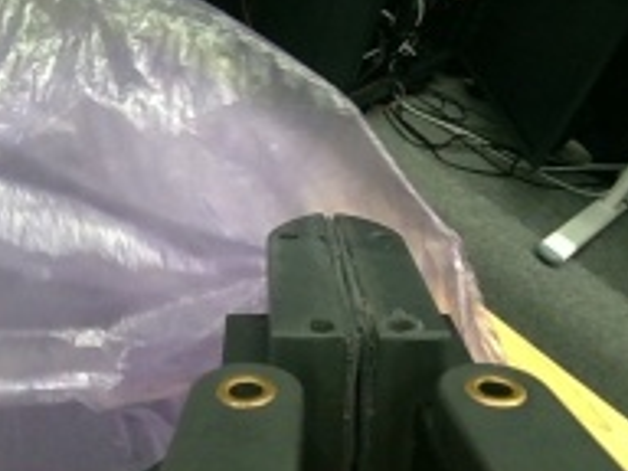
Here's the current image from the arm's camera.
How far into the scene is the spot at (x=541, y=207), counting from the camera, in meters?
1.84
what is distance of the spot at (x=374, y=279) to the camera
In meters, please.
0.10
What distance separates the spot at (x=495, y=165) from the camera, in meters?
1.93
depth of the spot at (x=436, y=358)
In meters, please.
0.08
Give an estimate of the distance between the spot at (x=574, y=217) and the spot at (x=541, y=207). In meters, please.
0.08
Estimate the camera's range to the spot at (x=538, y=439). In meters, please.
0.06
